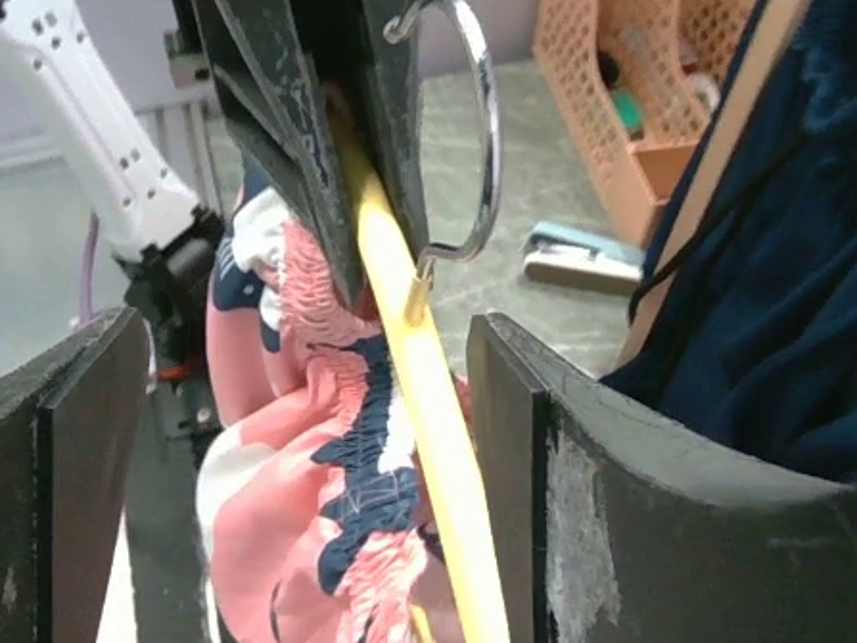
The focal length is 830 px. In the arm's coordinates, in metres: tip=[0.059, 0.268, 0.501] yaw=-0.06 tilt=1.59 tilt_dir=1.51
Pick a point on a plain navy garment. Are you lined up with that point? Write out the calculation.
Plain navy garment: at (831, 342)
Going straight down, the gripper lands at: (331, 563)
Error right in the picture: about 0.174 m
Error up in the picture: about 0.076 m
Picture right, in the arm's axes = (cos(yaw), sin(yaw)) = (cos(-0.06), sin(-0.06)) = (0.998, -0.060)
Picture up, in the arm's axes = (-sin(yaw), cos(yaw)) = (0.060, 0.998)
Move = error right * picture right + error up * picture up = 0.174 * (0.998, -0.060) + 0.076 * (0.060, 0.998) = (0.178, 0.065) m
Target = tip + move = (0.059, 0.268) + (0.178, 0.065) = (0.237, 0.333) m
Distance to move = sqrt(0.178^2 + 0.065^2) = 0.189 m
Lined up (within 0.02 m)? 0.189 >= 0.02, so no
